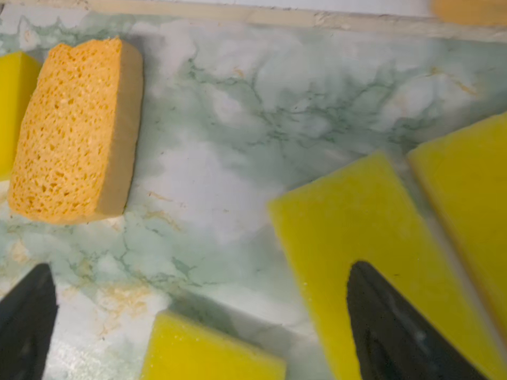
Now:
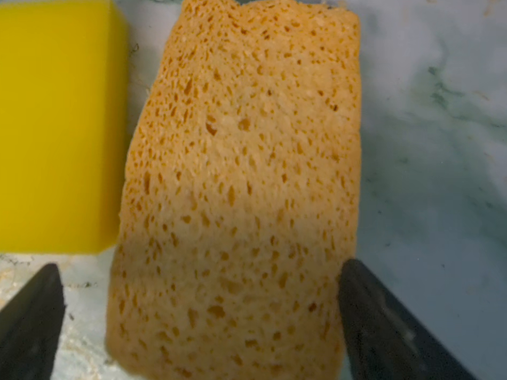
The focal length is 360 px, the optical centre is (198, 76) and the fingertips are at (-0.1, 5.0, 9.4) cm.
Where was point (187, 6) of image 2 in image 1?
[51, 53]
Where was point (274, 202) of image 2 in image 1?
[80, 133]
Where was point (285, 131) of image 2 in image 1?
[87, 100]
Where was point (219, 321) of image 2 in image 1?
[54, 188]
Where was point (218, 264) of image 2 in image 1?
[55, 164]
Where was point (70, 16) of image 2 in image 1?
[2, 64]
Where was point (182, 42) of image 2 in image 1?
[47, 70]
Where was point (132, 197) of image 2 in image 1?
[22, 141]
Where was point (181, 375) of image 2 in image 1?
[37, 211]
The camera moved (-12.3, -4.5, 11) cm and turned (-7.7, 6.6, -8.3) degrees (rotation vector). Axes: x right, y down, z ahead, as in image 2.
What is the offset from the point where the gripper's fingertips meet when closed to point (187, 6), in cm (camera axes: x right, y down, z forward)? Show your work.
In image 1: (51, 53)
Lens distortion: small
Without the rotation = (51, 53) rotated by (7.7, -6.6, 8.3) degrees = (5, -25)
Shift in x = 5 - 187 = -182 px
Pixels from centre = 5 - 198 = -193 px
Depth = (focal length * move right - pixels from centre * move ahead) / shift = (360 * (-12.3) - (-193) * 11) / (-182) = (-4428 - (-2123)) / (-182) = -2305 / (-182) = 12.7 cm
Right of the camera ~ -0.4 cm
Down from the camera ~ -2.3 cm
From the fingertips = (right, down, depth) - fingertips = (-0.4, -2.3, 12.7) - (-0.1, 5.0, 9.4) = (-0.3, -7.3, 3.3) cm
Is that point where the fingertips would close? no
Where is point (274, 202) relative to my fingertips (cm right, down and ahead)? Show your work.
In image 1: (80, 133)
Lens distortion: small
Without the rotation = (80, 133) rotated by (7.7, -6.6, 8.3) degrees = (30, 64)
Shift in x = 30 - 274 = -244 px
Pixels from centre = 30 - 198 = -168 px
Depth = (focal length * move right - pixels from centre * move ahead) / shift = (360 * (-12.3) - (-168) * 11) / (-244) = (-4428 - (-1848)) / (-244) = -2580 / (-244) = 10.6 cm
Right of the camera ~ 2.2 cm
Down from the camera ~ 3.5 cm
From the fingertips = (right, down, depth) - fingertips = (2.2, 3.5, 10.6) - (-0.1, 5.0, 9.4) = (2.3, -1.5, 1.2) cm
Is that point where the fingertips would close? no
